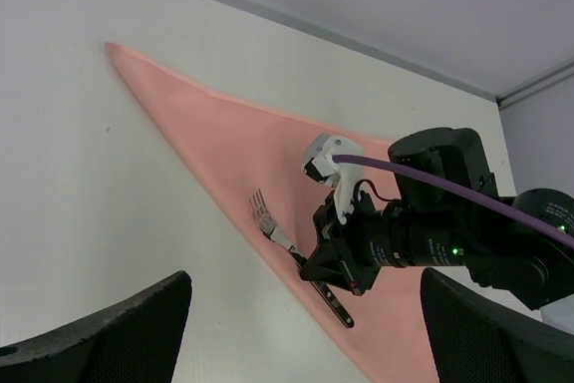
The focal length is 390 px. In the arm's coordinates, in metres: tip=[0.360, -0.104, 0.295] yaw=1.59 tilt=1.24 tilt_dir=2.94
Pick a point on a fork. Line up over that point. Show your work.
Fork: pixel (272, 230)
Where the gripper would land: (147, 312)
Error right in the image ≈ 0.133 m
Error up in the image ≈ 0.100 m
Image right, in the arm's axes = (cos(yaw), sin(yaw)) = (cos(1.59), sin(1.59)) = (-0.019, 1.000)
Image up, in the arm's axes = (-sin(yaw), cos(yaw)) = (-1.000, -0.019)
Move = error right × image right + error up × image up = 0.133 × (-0.019, 1.000) + 0.100 × (-1.000, -0.019) = (-0.103, 0.131) m
Goal = tip + move = (0.360, -0.104) + (-0.103, 0.131) = (0.257, 0.027) m
Distance to move = √((-0.103)² + 0.131²) = 0.167 m
Already lined up (within 0.02 m)? 0.167 ≥ 0.02, so no
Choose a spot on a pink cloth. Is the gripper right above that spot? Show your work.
Pink cloth: pixel (241, 148)
Where the gripper would land: (147, 312)
Error right in the image ≈ 0.087 m
Error up in the image ≈ 0.198 m
Image right, in the arm's axes = (cos(yaw), sin(yaw)) = (cos(1.59), sin(1.59)) = (-0.019, 1.000)
Image up, in the arm's axes = (-sin(yaw), cos(yaw)) = (-1.000, -0.019)
Move = error right × image right + error up × image up = 0.087 × (-0.019, 1.000) + 0.198 × (-1.000, -0.019) = (-0.200, 0.083) m
Goal = tip + move = (0.360, -0.104) + (-0.200, 0.083) = (0.160, -0.021) m
Distance to move = √((-0.200)² + 0.083²) = 0.217 m
Lined up (within 0.02 m)? 0.217 ≥ 0.02, so no
